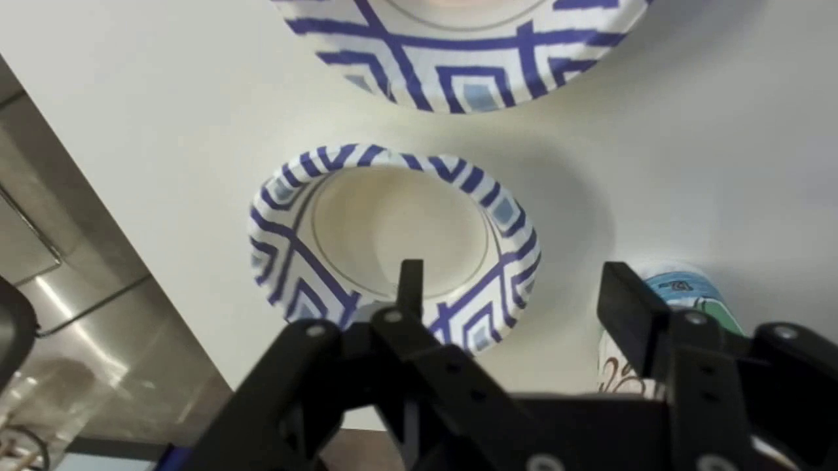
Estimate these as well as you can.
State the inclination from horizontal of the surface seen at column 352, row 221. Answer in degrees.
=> 23°.
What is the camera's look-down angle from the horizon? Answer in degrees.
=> 51°.
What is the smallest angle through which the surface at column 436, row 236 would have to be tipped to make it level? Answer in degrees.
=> 1°.
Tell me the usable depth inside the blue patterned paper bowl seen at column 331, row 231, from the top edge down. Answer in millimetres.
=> 49 mm.
